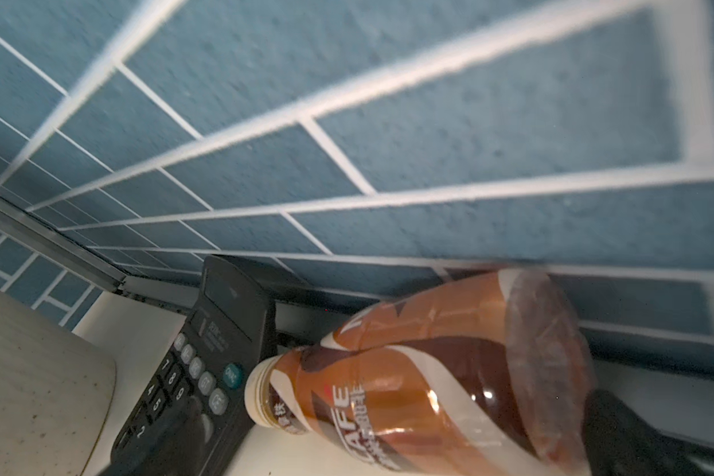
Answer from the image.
Prompt: Of the right or left border of the picture, which does the calculator @ [224, 339] sit nearer to?
Response: Left.

Prompt: If the calculator @ [224, 339] were spun around to face directly away from the brown bottle @ [449, 382], which side of the picture would it be facing, left or right?
Response: Left.

Prompt: Of the statements the calculator @ [224, 339] is nearer or the brown bottle @ [449, 382] is nearer, regarding closeness to the lens, which one is an error?
Response: The calculator is nearer.

Prompt: Is it correct to say that the brown bottle @ [449, 382] sits nearer to the camera than the calculator @ [224, 339]?
Response: Yes.

